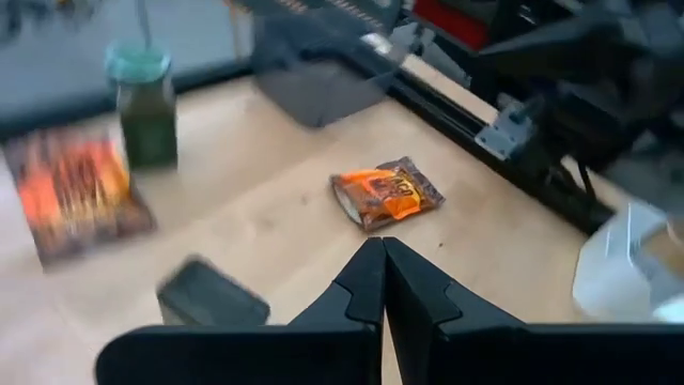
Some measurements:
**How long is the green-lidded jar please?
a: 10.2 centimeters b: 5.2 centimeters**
a

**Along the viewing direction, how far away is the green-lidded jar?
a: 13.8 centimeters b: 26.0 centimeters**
b

